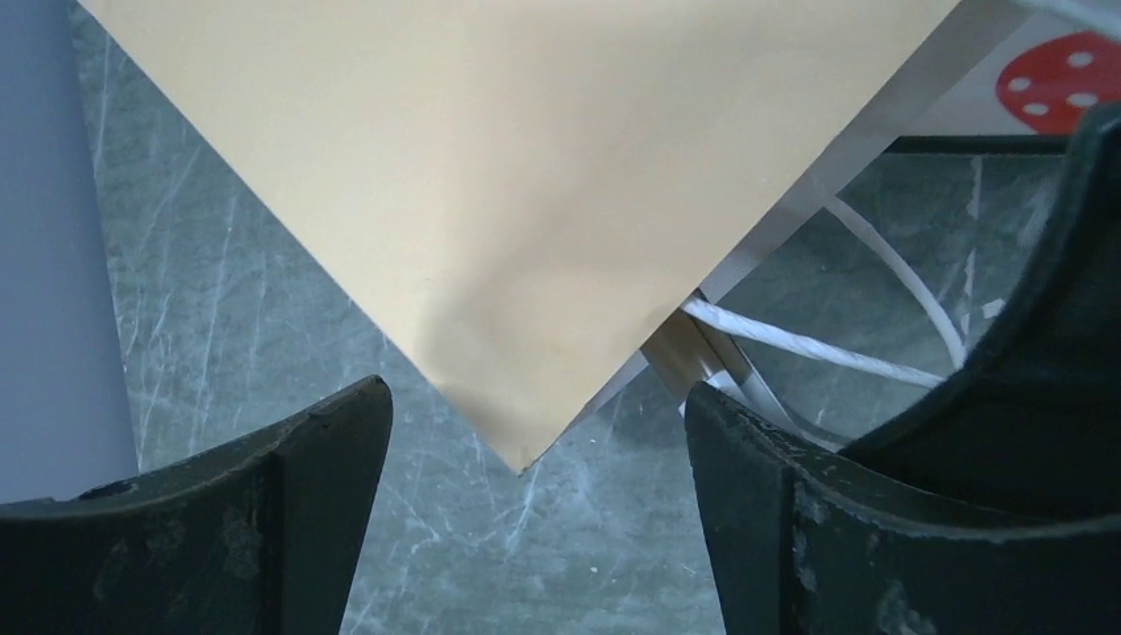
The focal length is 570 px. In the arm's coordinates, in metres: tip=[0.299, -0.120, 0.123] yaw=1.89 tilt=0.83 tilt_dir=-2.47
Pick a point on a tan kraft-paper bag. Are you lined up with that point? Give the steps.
Tan kraft-paper bag: at (594, 105)
Where the gripper would land if lowered vertically: (535, 388)
Offset right in the picture ≈ 0.017 m
Offset up in the picture ≈ 0.069 m
Picture right, in the arm's axes = (cos(yaw), sin(yaw)) = (cos(1.89), sin(1.89)) = (-0.314, 0.949)
Picture up, in the arm's axes = (-sin(yaw), cos(yaw)) = (-0.949, -0.314)
Move = offset right · picture right + offset up · picture up = 0.017 · (-0.314, 0.949) + 0.069 · (-0.949, -0.314) = (-0.071, -0.006) m
Goal = tip + move = (0.299, -0.120) + (-0.071, -0.006) = (0.228, -0.126) m
Distance to move = √((-0.071)² + (-0.006)²) = 0.071 m
Lined up (within 0.02 m)? 0.071 ≥ 0.02, so no
